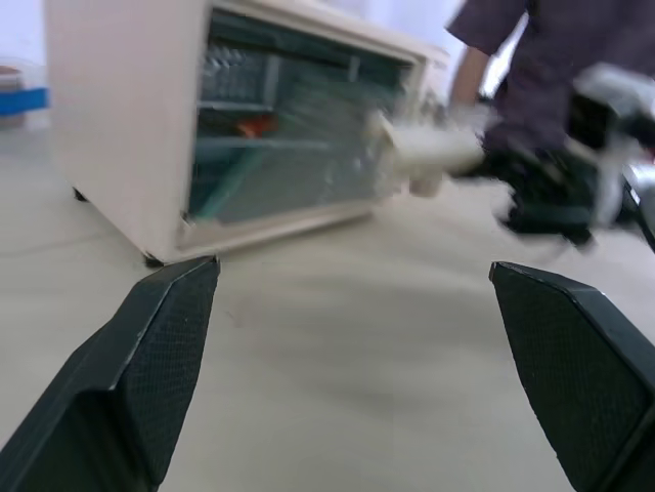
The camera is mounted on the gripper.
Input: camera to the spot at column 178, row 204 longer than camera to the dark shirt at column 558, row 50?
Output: Nope.
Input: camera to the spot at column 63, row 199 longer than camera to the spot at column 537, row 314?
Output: Yep.
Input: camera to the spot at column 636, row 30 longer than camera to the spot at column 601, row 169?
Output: Yep.
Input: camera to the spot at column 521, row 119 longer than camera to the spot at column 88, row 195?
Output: Yep.
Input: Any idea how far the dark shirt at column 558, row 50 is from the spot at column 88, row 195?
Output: About 39.5 inches.
